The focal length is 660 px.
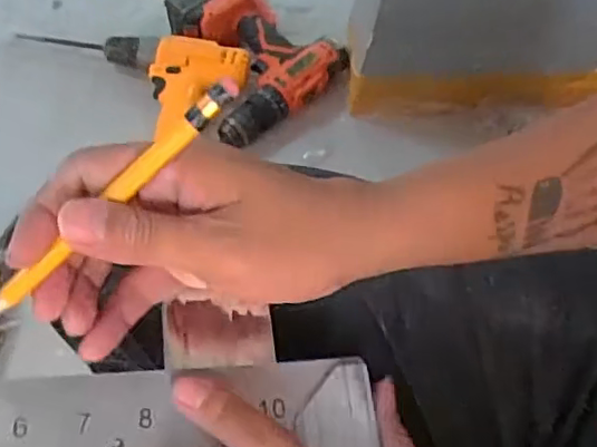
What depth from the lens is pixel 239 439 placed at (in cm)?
26.6

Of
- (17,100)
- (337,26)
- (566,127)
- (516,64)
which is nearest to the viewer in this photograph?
(566,127)

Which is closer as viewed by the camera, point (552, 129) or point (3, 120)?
point (552, 129)

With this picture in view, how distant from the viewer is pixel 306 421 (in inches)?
11.50

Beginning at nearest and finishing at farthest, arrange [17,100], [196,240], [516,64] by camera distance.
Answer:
[196,240] → [516,64] → [17,100]

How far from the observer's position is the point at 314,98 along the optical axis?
78.7cm

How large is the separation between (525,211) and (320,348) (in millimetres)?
119

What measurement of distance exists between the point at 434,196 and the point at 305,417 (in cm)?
11.3

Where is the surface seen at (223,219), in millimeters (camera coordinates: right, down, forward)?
(-29, -2, 250)

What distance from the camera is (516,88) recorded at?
77.5cm

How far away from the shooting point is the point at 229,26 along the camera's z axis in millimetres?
817

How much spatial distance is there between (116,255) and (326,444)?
0.122m

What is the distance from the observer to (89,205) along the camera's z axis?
24.3 cm

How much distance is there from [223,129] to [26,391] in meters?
0.514

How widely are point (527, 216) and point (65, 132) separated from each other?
71.6 cm

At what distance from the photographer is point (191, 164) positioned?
25.4 cm

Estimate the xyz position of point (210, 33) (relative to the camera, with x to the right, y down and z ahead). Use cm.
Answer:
(-11.2, -24.0, 81.6)

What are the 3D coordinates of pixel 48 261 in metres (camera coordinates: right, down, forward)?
(-0.101, 0.015, 0.260)

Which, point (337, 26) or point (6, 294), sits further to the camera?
point (337, 26)

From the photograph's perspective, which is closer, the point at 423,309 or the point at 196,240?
the point at 196,240

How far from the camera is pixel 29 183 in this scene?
2.830 feet

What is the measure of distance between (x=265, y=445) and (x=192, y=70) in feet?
1.925

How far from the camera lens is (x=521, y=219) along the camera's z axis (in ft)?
1.014
